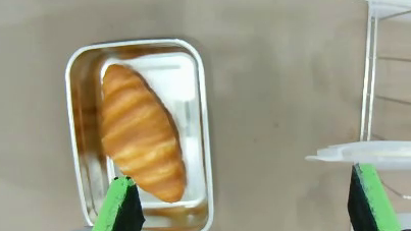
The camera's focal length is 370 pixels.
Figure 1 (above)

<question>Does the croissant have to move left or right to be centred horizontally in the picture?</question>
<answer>Right</answer>
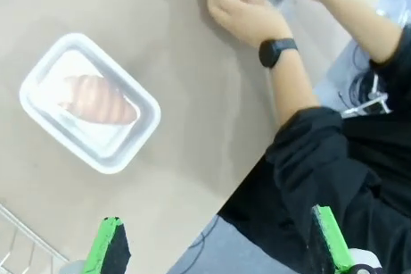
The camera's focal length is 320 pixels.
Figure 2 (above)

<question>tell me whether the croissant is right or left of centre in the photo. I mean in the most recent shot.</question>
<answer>Left</answer>
